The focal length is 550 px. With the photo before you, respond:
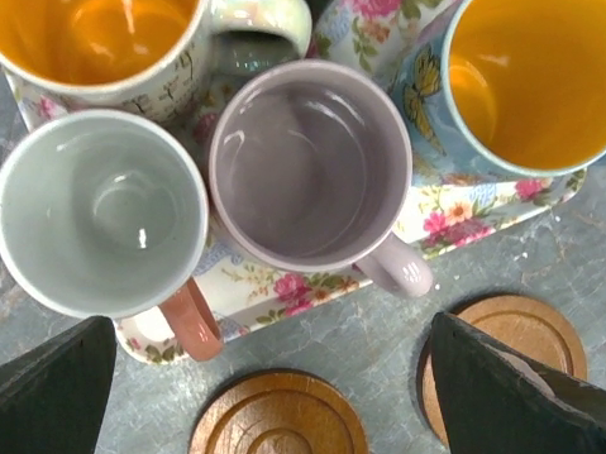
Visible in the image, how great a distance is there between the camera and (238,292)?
0.320 meters

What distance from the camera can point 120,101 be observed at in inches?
8.08

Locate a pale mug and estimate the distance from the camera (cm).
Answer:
[100, 213], 29.6 cm

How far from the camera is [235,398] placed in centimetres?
31.3

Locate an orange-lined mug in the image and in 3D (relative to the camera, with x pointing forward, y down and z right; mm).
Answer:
(79, 10), at (288, -114, -118)

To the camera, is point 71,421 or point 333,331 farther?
point 333,331

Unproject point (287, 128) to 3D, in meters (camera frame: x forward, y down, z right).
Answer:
(0.312, -0.055, -0.009)

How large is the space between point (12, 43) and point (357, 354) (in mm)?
244

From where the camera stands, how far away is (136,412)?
314mm

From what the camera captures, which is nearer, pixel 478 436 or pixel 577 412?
pixel 577 412

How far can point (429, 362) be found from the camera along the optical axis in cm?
33.2

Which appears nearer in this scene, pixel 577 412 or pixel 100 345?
pixel 577 412

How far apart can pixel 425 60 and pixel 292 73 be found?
0.182ft

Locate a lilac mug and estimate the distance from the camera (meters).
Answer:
(306, 162), 0.315 meters

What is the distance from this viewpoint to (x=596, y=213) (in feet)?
1.182

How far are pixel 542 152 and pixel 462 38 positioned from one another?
0.260 ft

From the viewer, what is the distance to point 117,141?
24.0 centimetres

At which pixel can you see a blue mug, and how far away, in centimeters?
(542, 67), 28.1 centimeters

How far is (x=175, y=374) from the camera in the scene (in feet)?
1.040

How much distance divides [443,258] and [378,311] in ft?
0.171

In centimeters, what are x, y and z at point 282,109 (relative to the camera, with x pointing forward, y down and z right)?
(30.4, -6.4, -1.2)
